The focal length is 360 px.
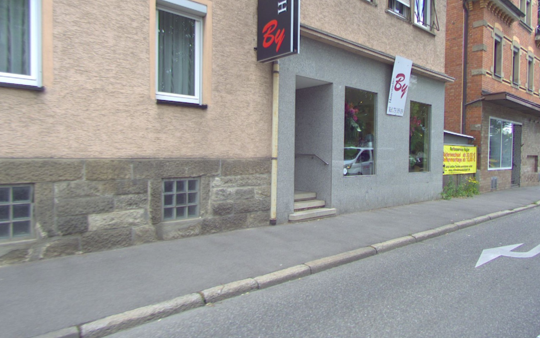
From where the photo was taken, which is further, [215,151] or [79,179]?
[215,151]

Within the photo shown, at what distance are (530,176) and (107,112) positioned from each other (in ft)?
69.0

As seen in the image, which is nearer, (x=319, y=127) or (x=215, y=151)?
(x=215, y=151)

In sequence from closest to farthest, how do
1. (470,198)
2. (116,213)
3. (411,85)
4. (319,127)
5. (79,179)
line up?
(79,179), (116,213), (319,127), (411,85), (470,198)

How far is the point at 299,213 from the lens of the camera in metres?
7.32

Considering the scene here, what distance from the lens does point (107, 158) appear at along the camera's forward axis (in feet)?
16.2

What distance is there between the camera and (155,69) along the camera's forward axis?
5.45 m

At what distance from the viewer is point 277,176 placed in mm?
6960

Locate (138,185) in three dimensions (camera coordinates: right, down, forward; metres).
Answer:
(-1.94, 0.23, 5.20)

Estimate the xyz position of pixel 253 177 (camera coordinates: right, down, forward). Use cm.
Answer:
(-31, 14, 663)

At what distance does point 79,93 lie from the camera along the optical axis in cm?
469

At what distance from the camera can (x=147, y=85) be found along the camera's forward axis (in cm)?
530

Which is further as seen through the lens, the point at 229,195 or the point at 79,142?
the point at 229,195

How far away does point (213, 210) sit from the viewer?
6122 millimetres

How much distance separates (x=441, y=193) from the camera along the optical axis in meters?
12.0

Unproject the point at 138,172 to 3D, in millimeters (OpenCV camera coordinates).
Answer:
(-1924, 47, 5179)

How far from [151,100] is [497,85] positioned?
15.2 meters

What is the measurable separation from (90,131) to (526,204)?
12.9m

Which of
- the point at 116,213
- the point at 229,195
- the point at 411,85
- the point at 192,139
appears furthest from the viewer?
the point at 411,85

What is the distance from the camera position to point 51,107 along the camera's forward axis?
4484 mm

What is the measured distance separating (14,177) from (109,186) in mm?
1110

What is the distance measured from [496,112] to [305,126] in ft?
35.5

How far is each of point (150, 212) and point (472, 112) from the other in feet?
45.7
